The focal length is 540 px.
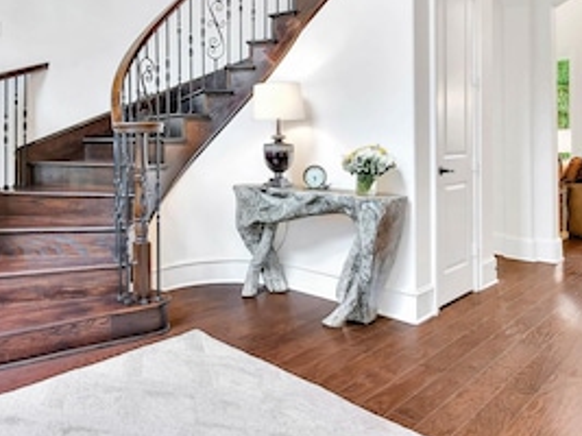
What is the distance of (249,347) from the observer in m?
2.90

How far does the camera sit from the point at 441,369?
9.05ft

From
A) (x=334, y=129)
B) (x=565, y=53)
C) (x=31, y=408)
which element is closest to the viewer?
(x=31, y=408)

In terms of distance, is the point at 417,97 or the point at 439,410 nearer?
the point at 439,410

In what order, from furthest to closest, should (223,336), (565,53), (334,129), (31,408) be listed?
1. (565,53)
2. (334,129)
3. (223,336)
4. (31,408)

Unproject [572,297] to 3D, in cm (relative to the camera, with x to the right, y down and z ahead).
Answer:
(183, 47, 395)

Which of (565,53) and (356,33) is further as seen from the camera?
(565,53)

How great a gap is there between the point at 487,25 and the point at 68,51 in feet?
10.9

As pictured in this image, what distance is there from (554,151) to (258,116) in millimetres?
2791

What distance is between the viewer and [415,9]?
316 centimetres

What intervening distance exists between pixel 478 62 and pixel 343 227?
1.53 meters

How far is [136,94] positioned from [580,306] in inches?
140

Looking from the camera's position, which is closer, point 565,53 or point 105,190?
point 105,190

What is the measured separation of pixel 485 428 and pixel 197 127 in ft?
8.43

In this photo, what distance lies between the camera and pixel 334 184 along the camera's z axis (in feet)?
11.9

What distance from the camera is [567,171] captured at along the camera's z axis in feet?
19.9

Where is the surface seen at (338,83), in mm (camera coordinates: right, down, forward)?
(301, -917, 3533)

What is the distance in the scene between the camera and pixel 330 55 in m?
3.54

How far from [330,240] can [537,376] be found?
144 cm

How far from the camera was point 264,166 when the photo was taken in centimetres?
386

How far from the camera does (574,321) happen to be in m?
3.47

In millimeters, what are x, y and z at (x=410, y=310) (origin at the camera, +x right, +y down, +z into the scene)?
(677, 507, 3400)

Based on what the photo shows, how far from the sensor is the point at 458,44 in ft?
11.9
